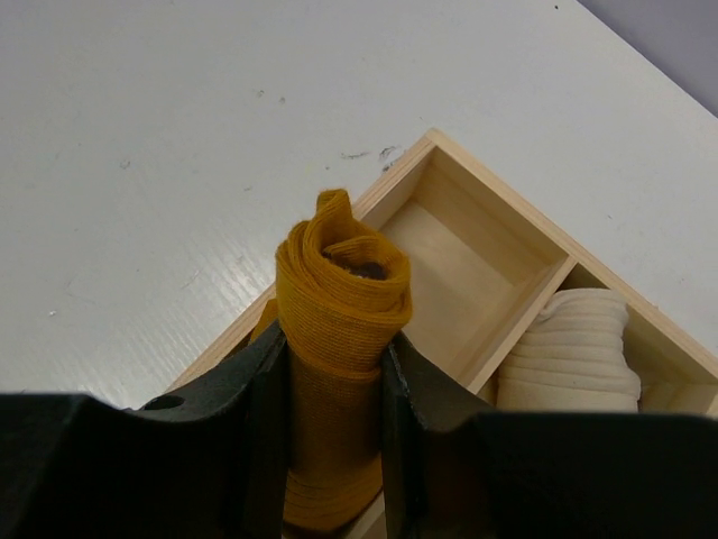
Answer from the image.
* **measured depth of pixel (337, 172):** 23.6cm
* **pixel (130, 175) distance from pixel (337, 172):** 10.7cm
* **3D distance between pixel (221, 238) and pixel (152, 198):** 4.2cm
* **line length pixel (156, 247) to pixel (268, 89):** 10.8cm
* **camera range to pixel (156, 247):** 21.6cm
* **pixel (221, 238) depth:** 22.0cm
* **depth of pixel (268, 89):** 24.7cm
